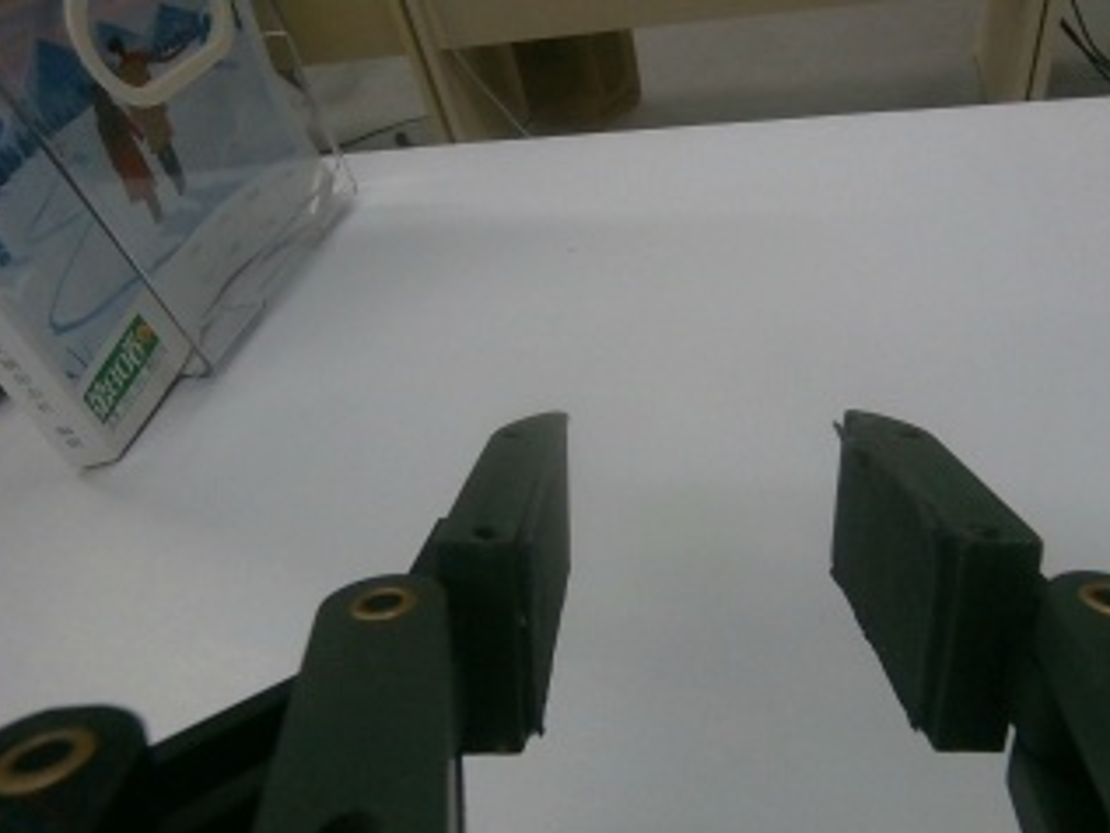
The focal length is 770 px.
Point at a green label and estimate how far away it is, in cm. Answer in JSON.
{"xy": [124, 369], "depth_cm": 28.4}
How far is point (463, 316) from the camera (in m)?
0.308
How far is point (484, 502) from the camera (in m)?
0.081
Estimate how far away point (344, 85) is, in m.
2.437
